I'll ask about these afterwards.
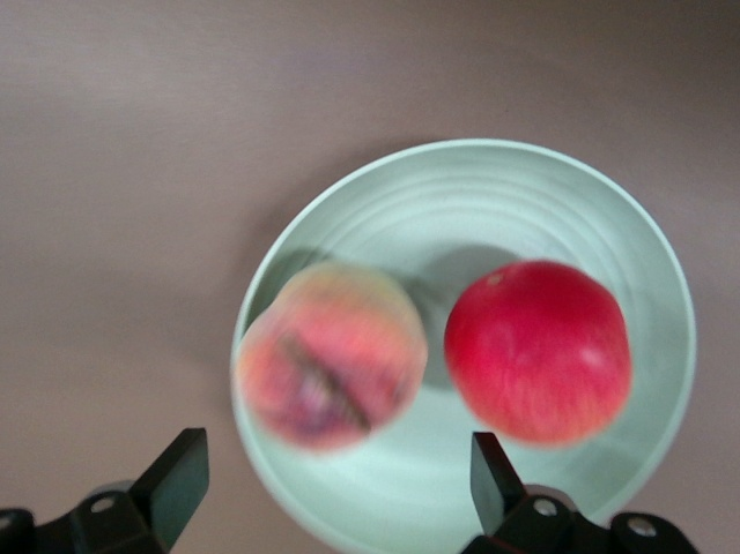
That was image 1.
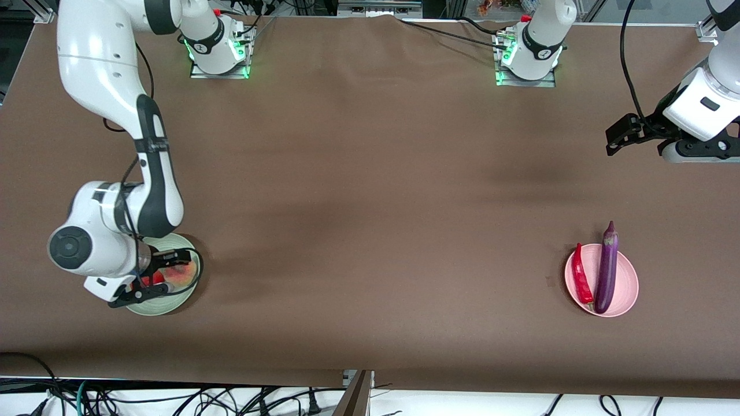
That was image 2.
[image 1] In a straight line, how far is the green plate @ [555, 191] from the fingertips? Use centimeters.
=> About 15.5 cm.
